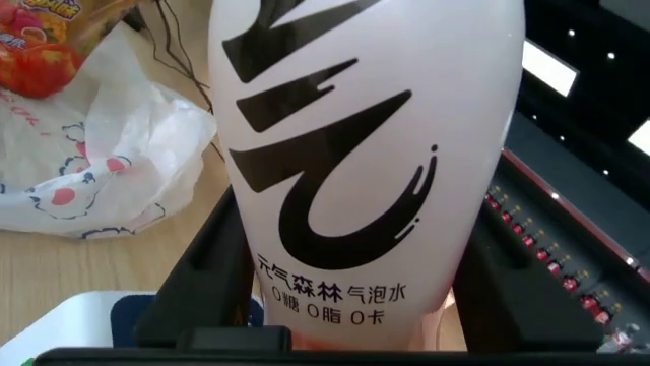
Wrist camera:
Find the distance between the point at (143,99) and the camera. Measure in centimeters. approx. 34.1 cm
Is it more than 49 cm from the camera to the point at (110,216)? no
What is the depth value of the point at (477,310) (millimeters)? approx. 82 mm
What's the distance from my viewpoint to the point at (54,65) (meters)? approx. 0.264 m
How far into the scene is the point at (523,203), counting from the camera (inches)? approx. 97.2 in
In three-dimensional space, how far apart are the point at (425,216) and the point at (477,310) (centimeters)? approx. 3.3 cm
